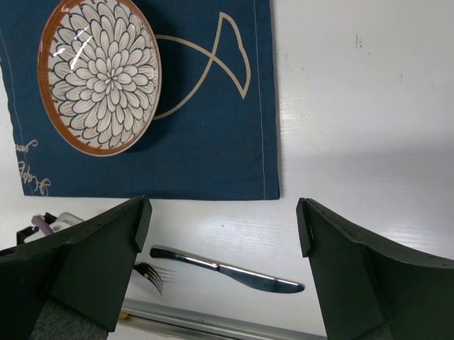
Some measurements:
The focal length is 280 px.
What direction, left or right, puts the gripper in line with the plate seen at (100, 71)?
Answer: For the plate, it's left.
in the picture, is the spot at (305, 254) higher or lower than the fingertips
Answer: In the picture, the spot at (305, 254) appears lower than the fingertips.
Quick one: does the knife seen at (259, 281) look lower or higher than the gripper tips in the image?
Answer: The knife seen at (259, 281) is lower in the image.
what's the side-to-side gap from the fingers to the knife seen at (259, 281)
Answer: It comes to 3.9 cm right.
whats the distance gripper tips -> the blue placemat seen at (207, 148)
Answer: The gap is 20.4 cm.
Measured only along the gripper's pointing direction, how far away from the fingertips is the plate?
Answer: 26.5 cm ahead.
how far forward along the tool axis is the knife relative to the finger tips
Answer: 3.7 cm from the fingertips.
